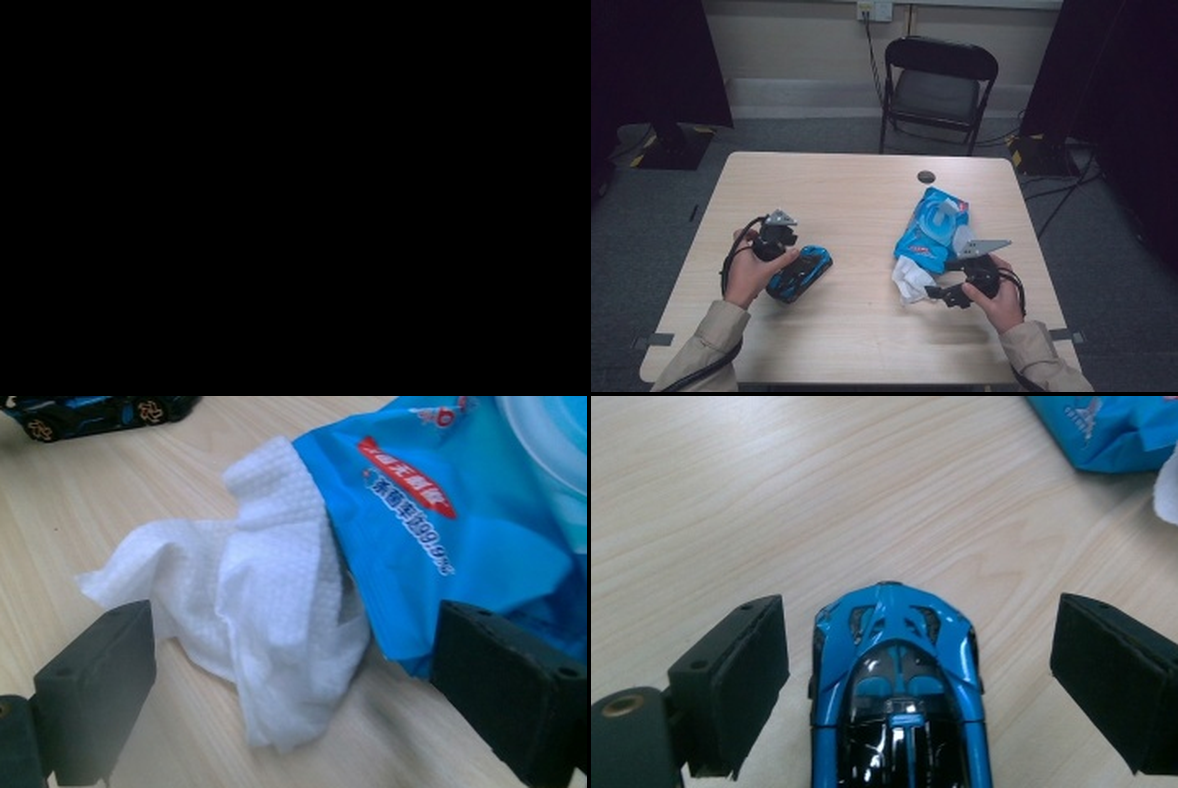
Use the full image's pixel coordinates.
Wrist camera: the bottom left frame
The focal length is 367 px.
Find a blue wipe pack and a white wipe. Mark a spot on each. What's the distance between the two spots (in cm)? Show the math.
Blue wipe pack: at (443, 504), depth ~ 12.2 cm
White wipe: at (274, 624), depth ~ 12.1 cm
Difference across the image ~ 6.9 cm
Depth difference = 12.2 - 12.1 = 0.1 cm
Straight-line distance = sqrt(difference across the image**2 + depth difference**2) = sqrt(6.9**2 + 0.1**2) = 6.9 cm
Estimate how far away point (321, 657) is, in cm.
13.7
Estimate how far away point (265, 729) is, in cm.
12.4
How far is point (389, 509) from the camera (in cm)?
13.4
